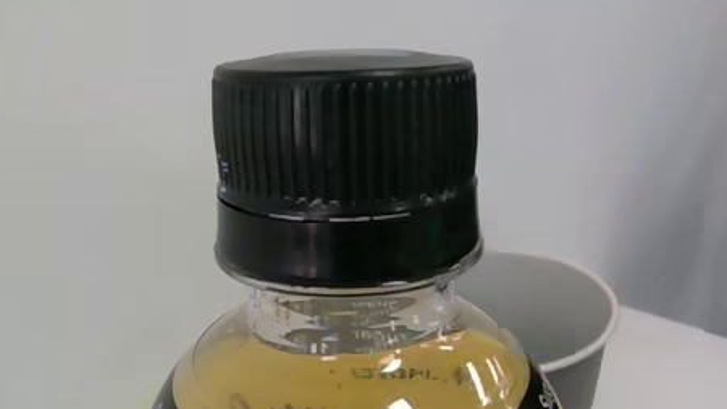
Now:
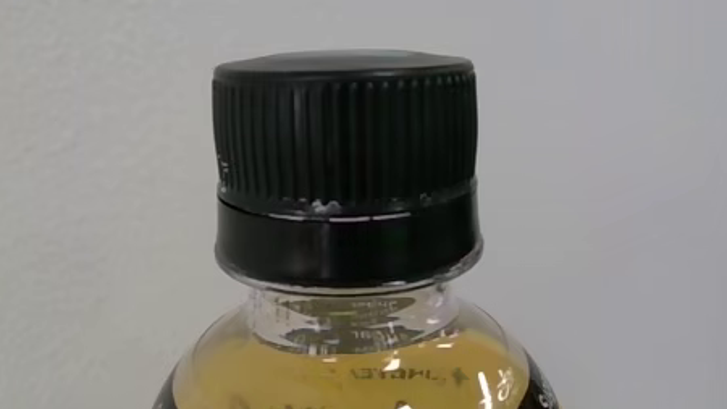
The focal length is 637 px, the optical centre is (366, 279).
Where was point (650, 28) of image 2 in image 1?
out of view
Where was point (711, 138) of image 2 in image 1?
[542, 13]
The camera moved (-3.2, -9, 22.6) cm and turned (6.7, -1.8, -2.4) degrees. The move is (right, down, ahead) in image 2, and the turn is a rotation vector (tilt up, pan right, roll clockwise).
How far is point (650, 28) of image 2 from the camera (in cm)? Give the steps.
Match in image 1: out of view, so can't triangulate
Depth by eye ≈ 36.6 cm
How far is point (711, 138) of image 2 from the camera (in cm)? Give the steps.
Match in image 1: (542, 13)
Lens distortion: small
With the camera's turn undone = (542, 13) rotated by (-6.7, 1.8, 2.4) degrees = (565, 102)
Disparity in x = 565 − 711 = -146 px
Pixels from centre = 565 − 366 = 199 px
Depth = (focal length × move right − pixels from centre × move ahead) / disparity = (637 × (-3.2) − 199 × 22.6) / (-146) = (-2038.4 − 4497.4) / (-146) = -6535.8 / (-146) = 44.8 cm
